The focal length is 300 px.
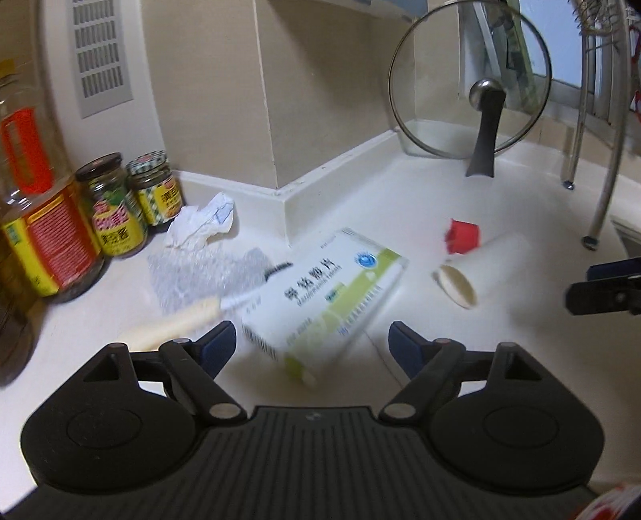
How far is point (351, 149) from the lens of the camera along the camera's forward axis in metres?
0.39

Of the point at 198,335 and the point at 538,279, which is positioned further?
the point at 538,279

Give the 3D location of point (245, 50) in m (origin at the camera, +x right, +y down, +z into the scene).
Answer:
(-0.061, -0.185, 0.220)

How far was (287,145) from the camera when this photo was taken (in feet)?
0.94

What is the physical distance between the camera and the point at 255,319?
0.19 meters

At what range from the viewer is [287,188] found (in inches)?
11.82

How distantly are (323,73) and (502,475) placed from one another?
13.98 inches

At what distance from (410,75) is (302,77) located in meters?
0.37

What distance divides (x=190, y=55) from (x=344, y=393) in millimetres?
359

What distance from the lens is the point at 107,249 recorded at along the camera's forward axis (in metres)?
0.30

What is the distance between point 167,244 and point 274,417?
0.32 m

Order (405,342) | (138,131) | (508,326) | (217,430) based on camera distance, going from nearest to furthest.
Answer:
(217,430) → (405,342) → (508,326) → (138,131)

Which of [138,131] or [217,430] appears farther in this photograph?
[138,131]

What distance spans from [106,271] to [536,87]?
78.8 cm

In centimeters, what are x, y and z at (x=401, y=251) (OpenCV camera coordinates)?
(9.0, -0.4, 29.6)

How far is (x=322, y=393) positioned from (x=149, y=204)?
307 mm

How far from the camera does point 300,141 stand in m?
0.30

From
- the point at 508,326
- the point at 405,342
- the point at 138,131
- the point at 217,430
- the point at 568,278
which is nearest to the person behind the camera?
the point at 217,430

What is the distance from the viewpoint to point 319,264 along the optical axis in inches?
9.26

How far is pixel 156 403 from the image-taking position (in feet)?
0.19

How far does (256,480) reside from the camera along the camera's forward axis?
4.0cm

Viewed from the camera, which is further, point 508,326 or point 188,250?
point 188,250

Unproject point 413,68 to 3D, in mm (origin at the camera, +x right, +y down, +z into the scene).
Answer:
(213, -397, 520)
